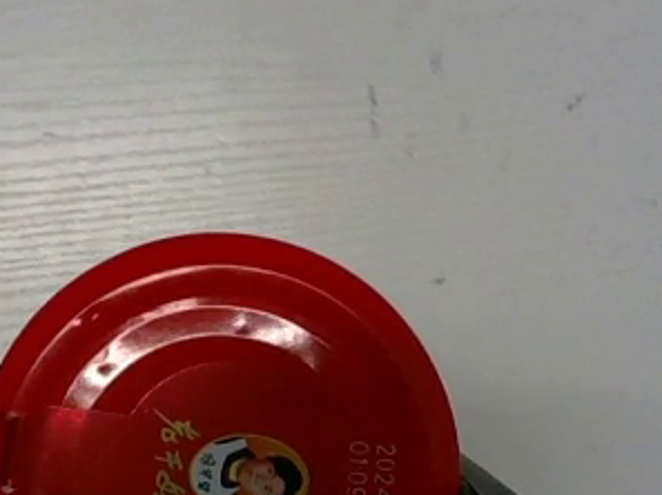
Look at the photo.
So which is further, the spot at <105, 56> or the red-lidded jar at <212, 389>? spot at <105, 56>
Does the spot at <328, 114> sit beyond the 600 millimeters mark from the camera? no
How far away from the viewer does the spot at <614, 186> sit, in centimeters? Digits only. 28.6
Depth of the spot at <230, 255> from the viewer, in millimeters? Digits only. 118
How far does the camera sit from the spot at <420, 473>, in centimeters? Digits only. 11.7
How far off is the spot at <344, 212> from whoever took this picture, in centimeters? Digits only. 27.0
